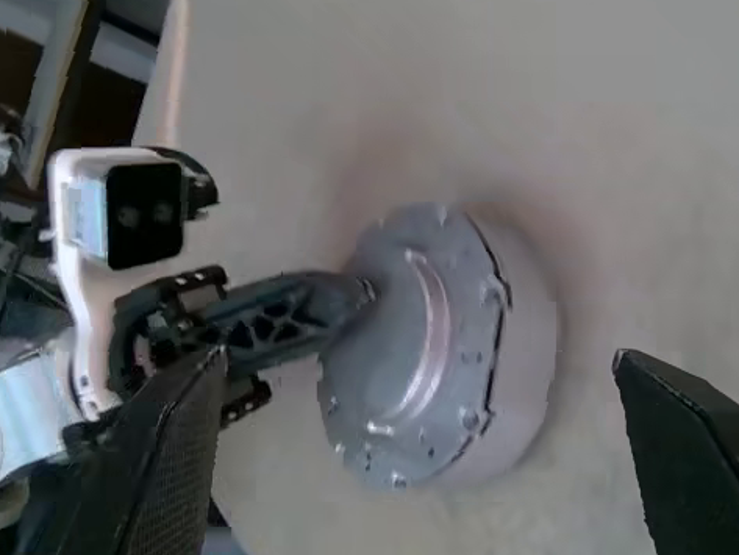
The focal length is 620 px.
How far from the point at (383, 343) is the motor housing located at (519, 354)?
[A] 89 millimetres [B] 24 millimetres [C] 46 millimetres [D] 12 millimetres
C
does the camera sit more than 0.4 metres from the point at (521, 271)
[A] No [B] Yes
A
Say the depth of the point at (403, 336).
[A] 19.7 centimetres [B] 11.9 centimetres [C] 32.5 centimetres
A
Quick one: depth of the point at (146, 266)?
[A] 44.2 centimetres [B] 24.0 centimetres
B
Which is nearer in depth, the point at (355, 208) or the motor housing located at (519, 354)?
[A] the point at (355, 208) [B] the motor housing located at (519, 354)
B
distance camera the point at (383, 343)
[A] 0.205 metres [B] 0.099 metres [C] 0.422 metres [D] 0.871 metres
A
